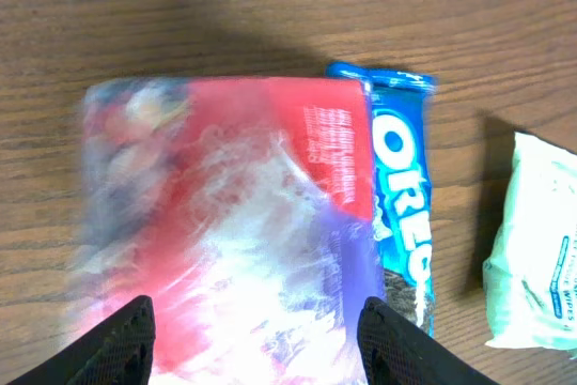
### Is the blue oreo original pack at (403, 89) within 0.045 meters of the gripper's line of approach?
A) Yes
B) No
B

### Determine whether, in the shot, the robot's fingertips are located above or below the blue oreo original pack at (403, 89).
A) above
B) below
B

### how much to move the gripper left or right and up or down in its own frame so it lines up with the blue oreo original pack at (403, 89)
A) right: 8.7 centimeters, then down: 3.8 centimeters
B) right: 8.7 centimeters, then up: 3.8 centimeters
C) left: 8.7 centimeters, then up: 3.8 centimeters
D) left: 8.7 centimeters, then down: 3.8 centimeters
B

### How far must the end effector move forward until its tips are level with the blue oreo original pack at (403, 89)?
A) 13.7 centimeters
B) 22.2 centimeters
A

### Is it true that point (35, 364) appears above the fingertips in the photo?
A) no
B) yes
A

